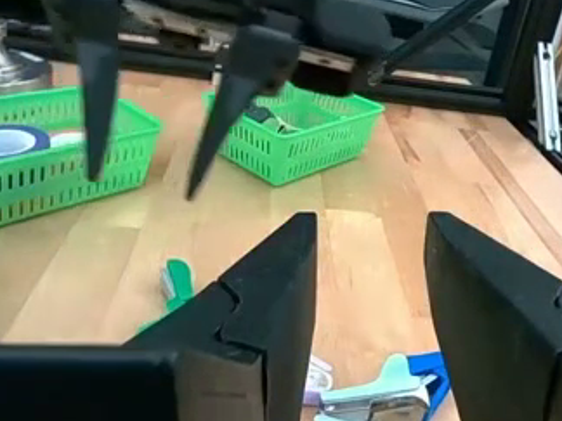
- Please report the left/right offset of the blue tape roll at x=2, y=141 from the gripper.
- left by 24.2cm
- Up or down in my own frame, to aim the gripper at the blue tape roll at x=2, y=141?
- down
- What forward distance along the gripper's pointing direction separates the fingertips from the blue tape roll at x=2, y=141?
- roughly 28.7cm
